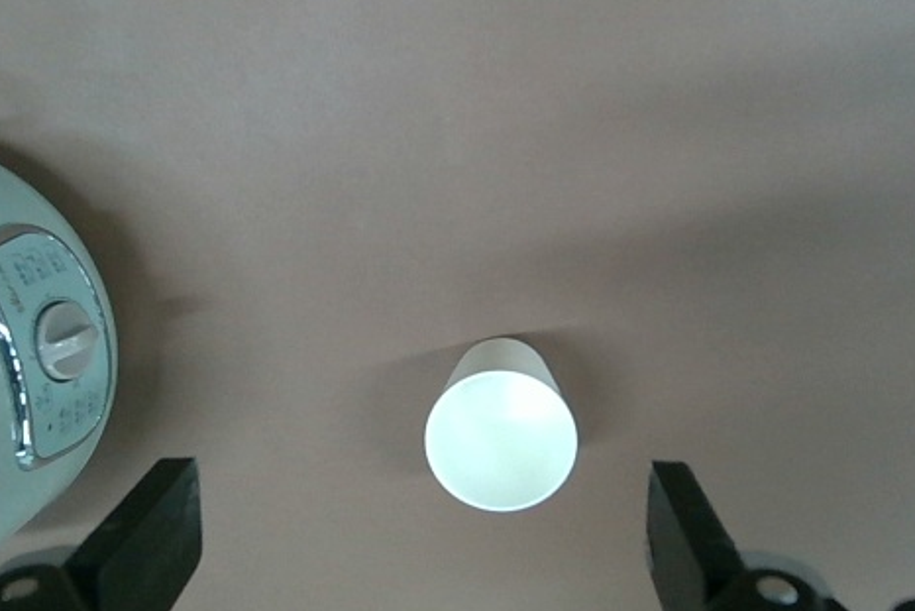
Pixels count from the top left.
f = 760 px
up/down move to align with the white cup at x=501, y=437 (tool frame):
down: 3 in
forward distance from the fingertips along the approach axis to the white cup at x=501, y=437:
8 in
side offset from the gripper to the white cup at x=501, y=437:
right: 1 in
